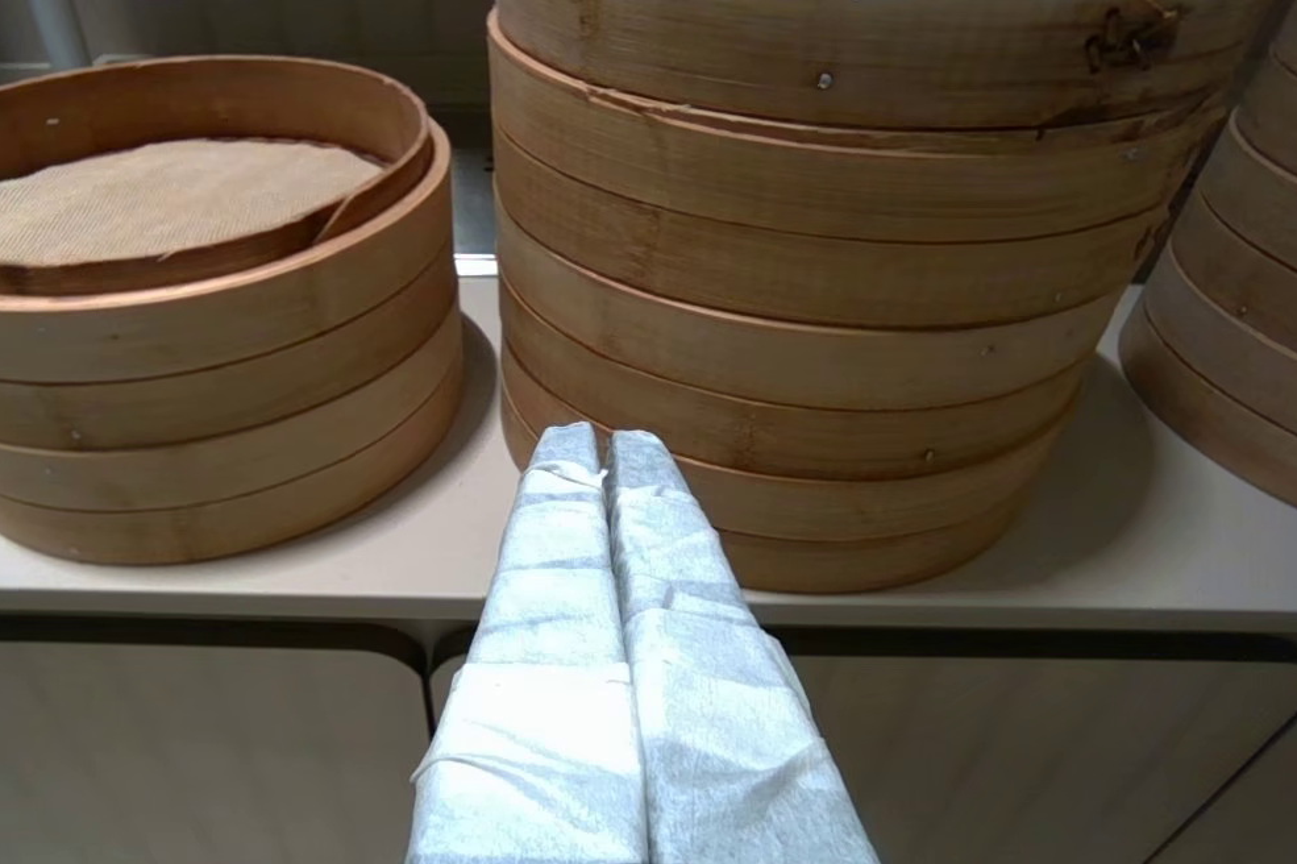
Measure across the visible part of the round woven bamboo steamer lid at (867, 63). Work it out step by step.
Actual size ≈ 21.1 cm
Edge pixels: (549, 63), (1238, 63)
Size in pixels = 1238 - 549 = 689 px
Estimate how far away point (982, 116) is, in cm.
24.0
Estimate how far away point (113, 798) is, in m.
0.517
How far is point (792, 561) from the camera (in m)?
0.374
